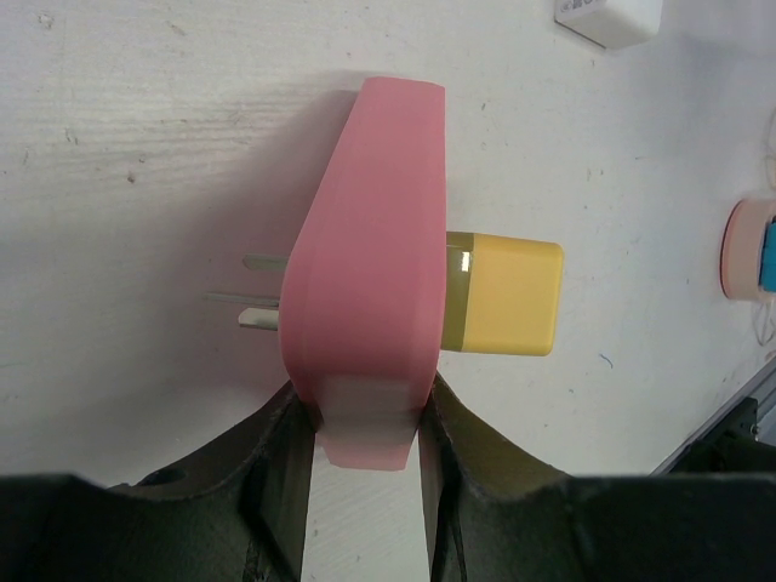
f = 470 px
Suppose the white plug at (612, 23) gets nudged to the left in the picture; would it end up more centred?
yes
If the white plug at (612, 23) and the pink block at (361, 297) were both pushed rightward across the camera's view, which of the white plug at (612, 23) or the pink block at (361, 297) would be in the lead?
the white plug
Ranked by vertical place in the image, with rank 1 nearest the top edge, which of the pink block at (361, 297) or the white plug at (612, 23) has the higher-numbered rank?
the pink block
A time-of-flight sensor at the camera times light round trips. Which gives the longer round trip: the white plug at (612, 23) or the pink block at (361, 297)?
the white plug
